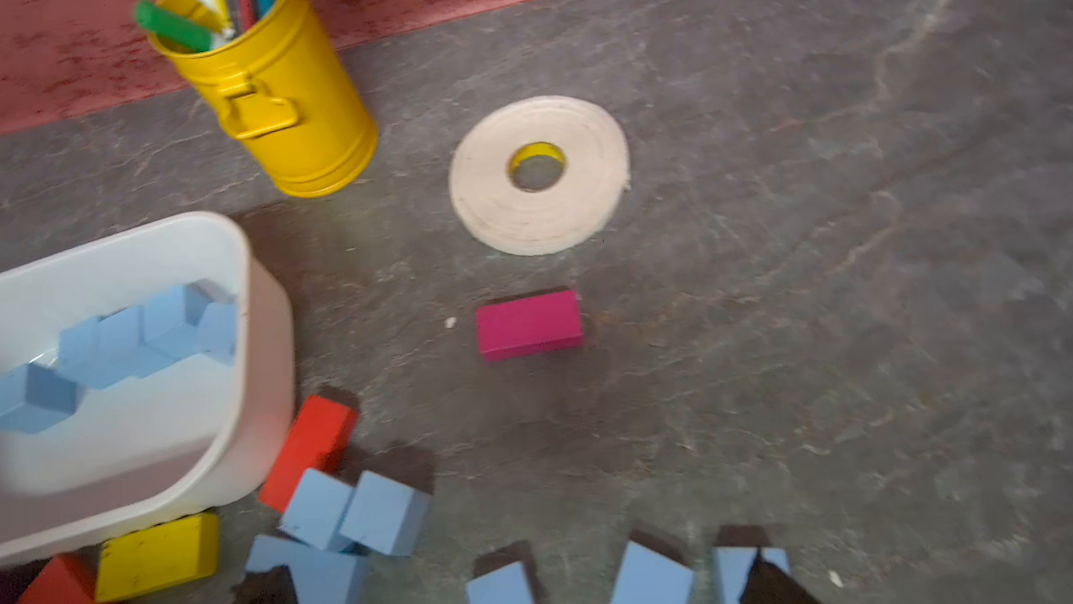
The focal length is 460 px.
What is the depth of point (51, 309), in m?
0.307
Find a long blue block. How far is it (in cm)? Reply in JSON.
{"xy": [734, 560], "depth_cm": 20.6}
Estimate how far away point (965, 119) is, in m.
0.286
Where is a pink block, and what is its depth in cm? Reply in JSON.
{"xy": [533, 324], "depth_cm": 26.7}
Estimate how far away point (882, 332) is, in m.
0.247
